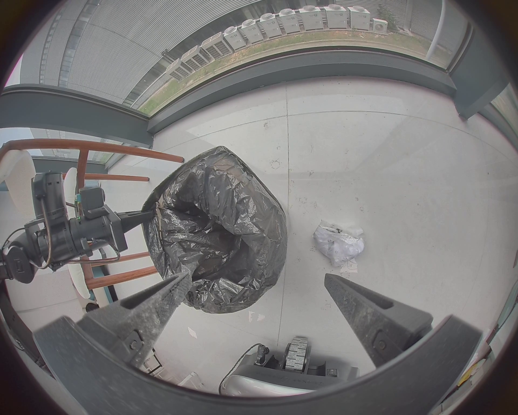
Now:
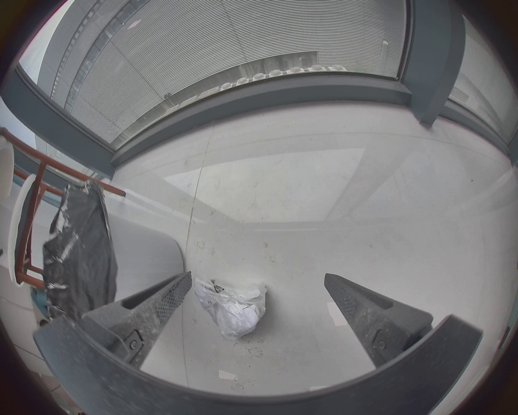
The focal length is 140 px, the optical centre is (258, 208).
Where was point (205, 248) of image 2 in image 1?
[308, 202]
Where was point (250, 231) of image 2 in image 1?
[346, 189]
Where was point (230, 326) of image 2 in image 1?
[347, 253]
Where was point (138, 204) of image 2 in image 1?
hidden
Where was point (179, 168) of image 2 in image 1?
[258, 131]
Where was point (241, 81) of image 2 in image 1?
[313, 45]
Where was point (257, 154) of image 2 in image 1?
[343, 124]
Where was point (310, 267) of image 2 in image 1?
[384, 214]
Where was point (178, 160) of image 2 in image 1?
[253, 121]
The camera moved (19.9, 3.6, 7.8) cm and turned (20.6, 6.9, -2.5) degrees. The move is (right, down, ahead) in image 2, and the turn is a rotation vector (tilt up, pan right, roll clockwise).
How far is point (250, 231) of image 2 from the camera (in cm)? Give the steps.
Same point in image 1: (346, 189)
Lens distortion: too large to triangulate
Depth by eye ≈ 26.4 cm
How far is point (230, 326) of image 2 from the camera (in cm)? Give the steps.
Same point in image 1: (347, 253)
Lens distortion: too large to triangulate
Depth by eye ≈ 16.1 cm
